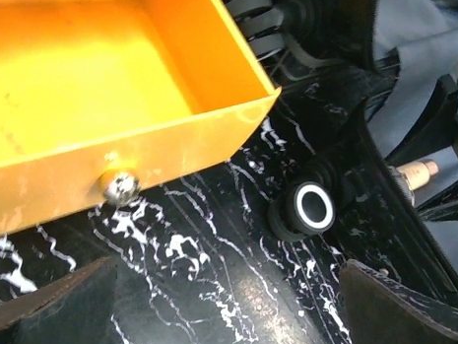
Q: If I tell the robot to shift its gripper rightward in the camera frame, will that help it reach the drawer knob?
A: No
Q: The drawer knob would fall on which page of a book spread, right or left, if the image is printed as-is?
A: Left
